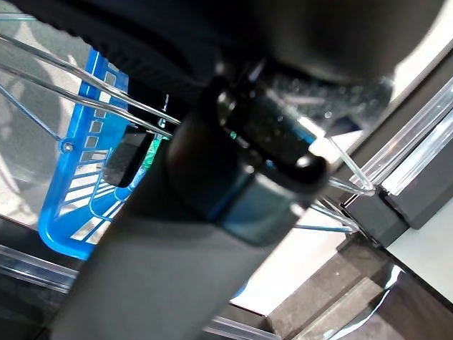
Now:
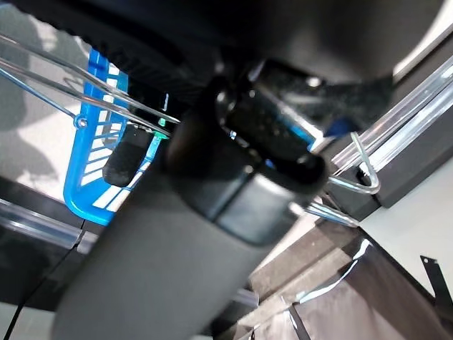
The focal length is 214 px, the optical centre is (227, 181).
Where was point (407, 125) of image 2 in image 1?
[426, 140]
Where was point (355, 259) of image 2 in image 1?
[386, 289]
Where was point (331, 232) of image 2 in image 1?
[356, 259]
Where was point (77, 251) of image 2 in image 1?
hidden
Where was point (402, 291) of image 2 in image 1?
[445, 323]
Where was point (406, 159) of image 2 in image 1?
[431, 174]
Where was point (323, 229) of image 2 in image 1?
[346, 255]
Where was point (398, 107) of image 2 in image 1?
[414, 120]
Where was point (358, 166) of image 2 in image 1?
[380, 184]
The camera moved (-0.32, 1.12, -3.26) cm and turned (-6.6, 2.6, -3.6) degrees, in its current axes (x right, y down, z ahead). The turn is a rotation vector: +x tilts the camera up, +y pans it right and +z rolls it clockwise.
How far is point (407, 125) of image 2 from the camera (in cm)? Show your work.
In image 1: (426, 140)
Lens distortion: small
Without the rotation = (426, 140) rotated by (6.6, -2.6, 3.6) degrees = (416, 128)
Disparity in x = 416 − 407 = 9 px, too small to triangulate
Depth ≈ 48.9 cm
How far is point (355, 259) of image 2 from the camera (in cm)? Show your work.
In image 1: (386, 289)
Lens distortion: small
Without the rotation = (386, 289) rotated by (6.6, -2.6, 3.6) degrees = (358, 265)
Disparity in y = 265 − 259 = 6 px, too small to triangulate
Depth ≈ 77.8 cm
